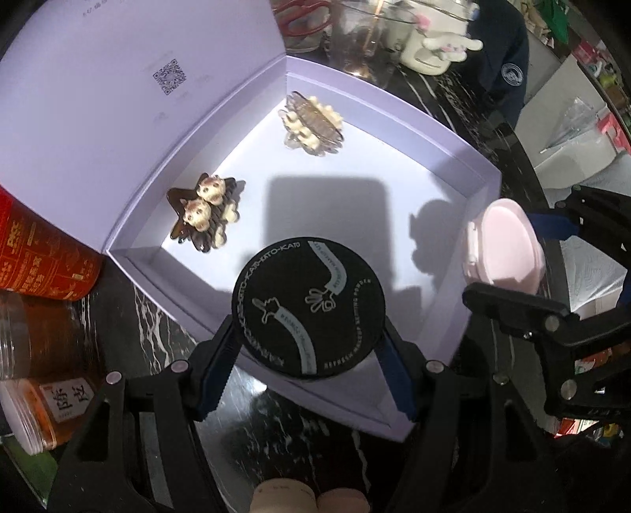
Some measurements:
Input: Can I get the width of the round black KATO setting-powder jar at (310, 305) in inches?
Output: 2.6 inches
Input: From where this photo was taken, how far away is the round black KATO setting-powder jar at (310, 305) in inches?
Output: 3.8 inches
